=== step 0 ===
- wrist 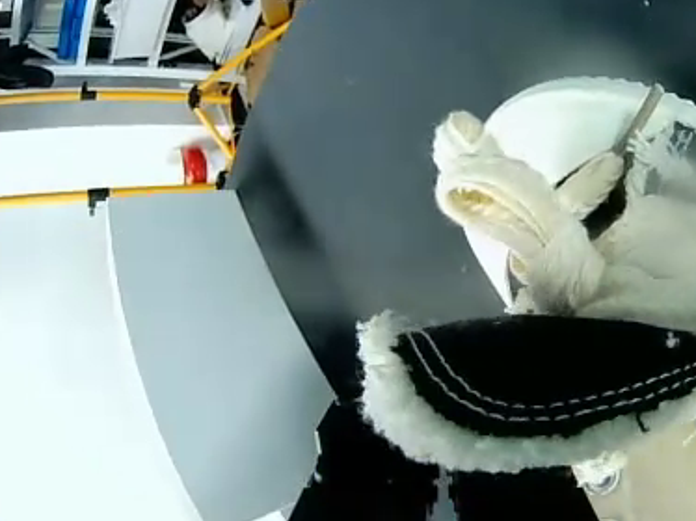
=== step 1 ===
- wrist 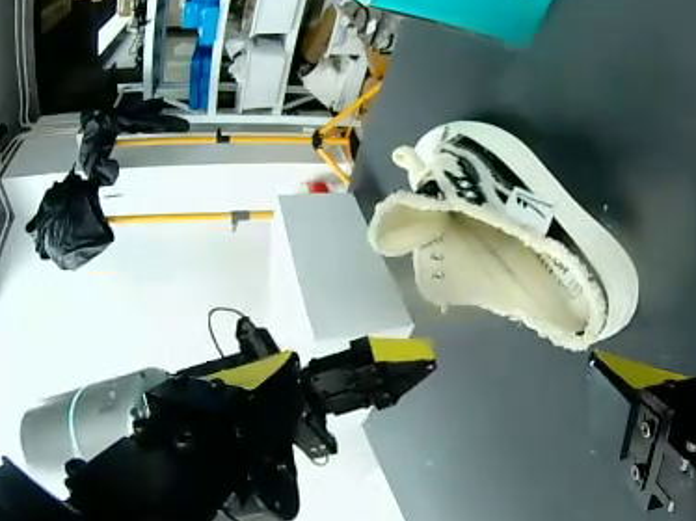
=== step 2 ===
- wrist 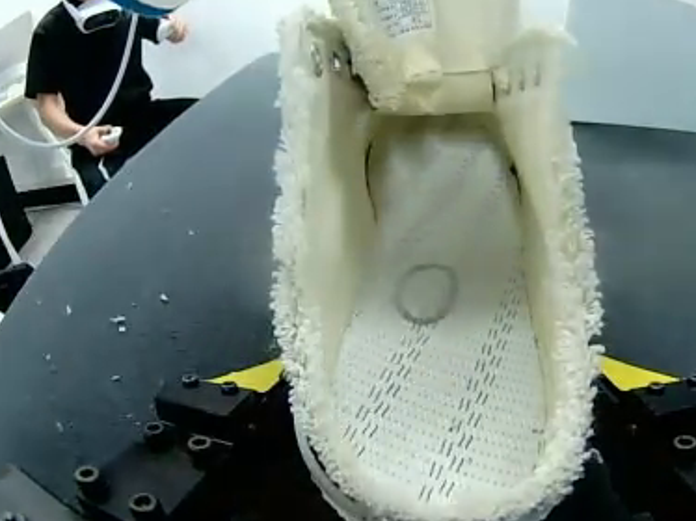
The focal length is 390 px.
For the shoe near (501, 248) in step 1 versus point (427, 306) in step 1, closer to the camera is the shoe near (501, 248) in step 1.
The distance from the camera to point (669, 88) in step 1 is 0.166 m.
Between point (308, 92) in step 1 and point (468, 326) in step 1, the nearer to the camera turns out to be point (468, 326) in step 1.
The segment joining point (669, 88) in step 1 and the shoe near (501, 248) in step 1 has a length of 0.170 m.
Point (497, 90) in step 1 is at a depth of 0.326 m.
